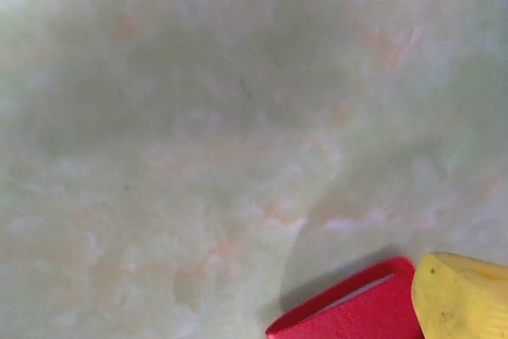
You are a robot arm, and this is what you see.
In the end effector's own frame, reaching the red holder near (359, 328) takes a move of 3 inches right, 4 inches down and 2 inches forward.
